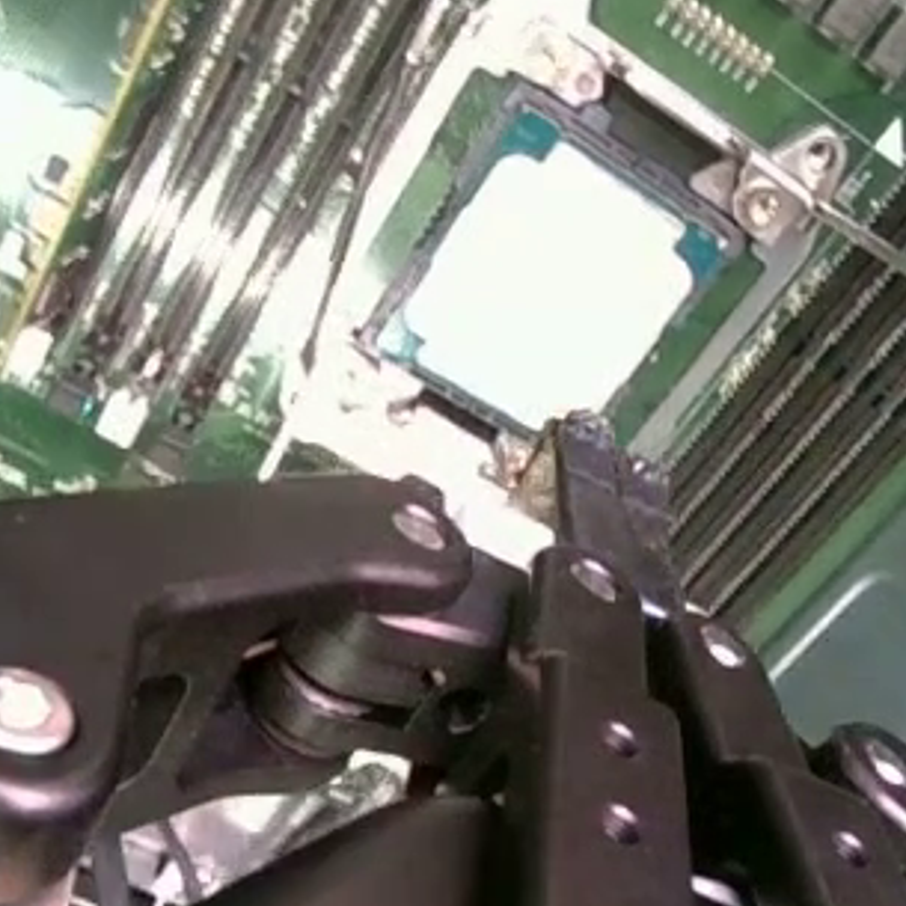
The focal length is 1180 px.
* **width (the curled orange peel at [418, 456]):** No curled orange peel in view.
